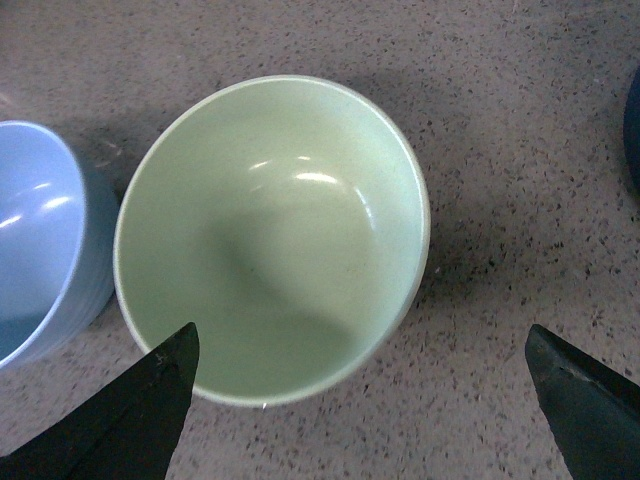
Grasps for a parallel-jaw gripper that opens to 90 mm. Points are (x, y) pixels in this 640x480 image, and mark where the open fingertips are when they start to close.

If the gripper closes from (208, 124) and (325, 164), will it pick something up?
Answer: No

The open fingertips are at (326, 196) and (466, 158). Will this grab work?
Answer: Yes

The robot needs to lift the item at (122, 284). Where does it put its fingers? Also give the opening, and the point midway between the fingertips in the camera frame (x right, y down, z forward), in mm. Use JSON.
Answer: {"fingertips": [[281, 240], [363, 84]], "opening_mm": 82, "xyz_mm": [1, -38, 182]}

